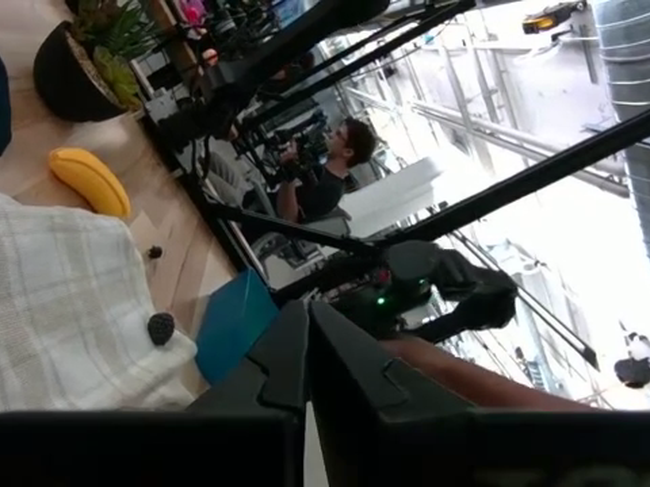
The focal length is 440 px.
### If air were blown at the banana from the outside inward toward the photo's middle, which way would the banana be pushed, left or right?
Right.

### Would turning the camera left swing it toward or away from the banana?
Toward.

